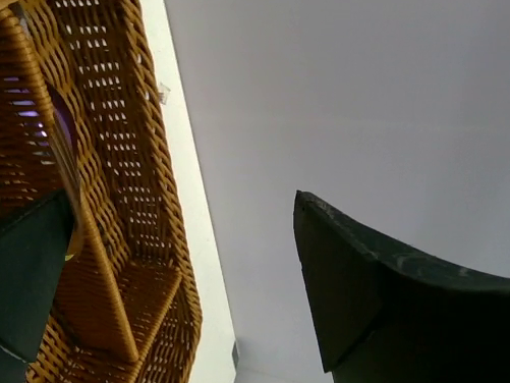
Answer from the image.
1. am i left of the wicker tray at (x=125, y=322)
No.
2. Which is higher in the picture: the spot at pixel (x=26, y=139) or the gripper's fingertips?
In the picture, the spot at pixel (x=26, y=139) appears higher than the gripper's fingertips.
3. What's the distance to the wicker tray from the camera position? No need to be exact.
Close to 27 centimeters.
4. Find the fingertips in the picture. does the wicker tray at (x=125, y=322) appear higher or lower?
The wicker tray at (x=125, y=322) is lower in the picture.
